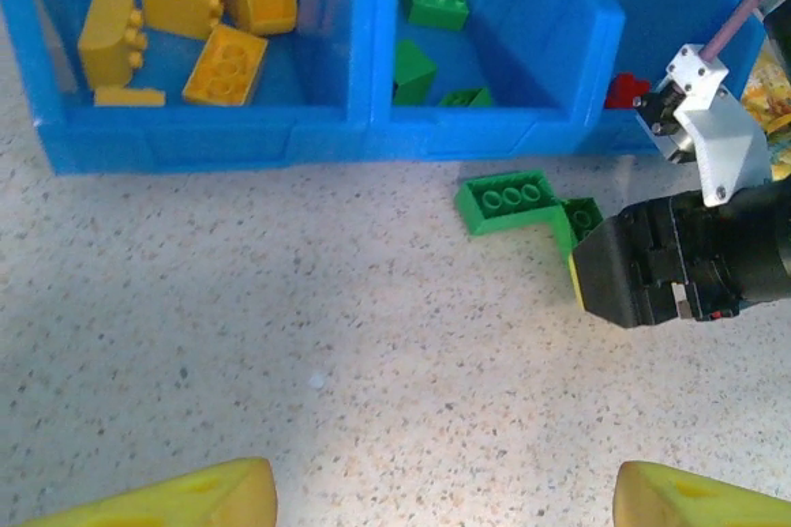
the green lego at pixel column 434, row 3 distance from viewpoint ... 41.7 centimetres
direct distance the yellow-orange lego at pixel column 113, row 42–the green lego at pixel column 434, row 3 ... 23.7 centimetres
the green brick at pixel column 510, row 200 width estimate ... 3.8 centimetres
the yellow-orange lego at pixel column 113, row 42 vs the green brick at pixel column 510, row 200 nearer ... the yellow-orange lego
